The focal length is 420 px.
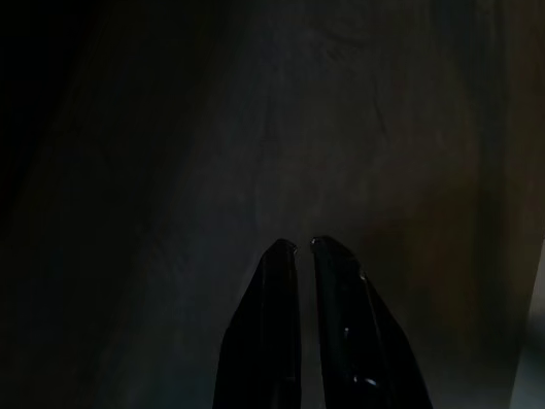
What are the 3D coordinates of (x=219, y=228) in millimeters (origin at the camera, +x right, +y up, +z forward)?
(-21, -9, 163)

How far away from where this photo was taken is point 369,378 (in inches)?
2.69

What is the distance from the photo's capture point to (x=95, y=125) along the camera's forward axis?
0.132 meters

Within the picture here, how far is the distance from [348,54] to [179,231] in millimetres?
137

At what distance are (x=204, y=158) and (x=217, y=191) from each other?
0.64 inches

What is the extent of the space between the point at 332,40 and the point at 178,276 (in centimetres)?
14.5

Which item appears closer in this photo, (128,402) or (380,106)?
(128,402)

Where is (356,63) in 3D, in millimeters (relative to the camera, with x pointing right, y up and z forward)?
(45, 76, 224)

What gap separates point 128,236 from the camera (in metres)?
0.140

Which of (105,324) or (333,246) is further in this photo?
(105,324)

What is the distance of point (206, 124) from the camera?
0.173 meters

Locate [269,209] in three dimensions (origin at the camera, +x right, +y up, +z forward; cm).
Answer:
(-0.1, -0.2, 17.8)

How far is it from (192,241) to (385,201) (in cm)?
11.7

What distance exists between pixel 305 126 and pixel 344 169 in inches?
1.13

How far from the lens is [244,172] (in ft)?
0.595

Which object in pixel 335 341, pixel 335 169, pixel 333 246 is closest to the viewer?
pixel 335 341

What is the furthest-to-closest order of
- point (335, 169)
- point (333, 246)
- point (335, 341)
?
point (335, 169)
point (333, 246)
point (335, 341)

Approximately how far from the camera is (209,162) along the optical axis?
174mm

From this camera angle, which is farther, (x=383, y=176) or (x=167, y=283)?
(x=383, y=176)

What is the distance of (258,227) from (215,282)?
29 millimetres

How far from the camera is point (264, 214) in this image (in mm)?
176

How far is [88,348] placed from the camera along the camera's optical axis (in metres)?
0.135

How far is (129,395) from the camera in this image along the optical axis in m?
0.145
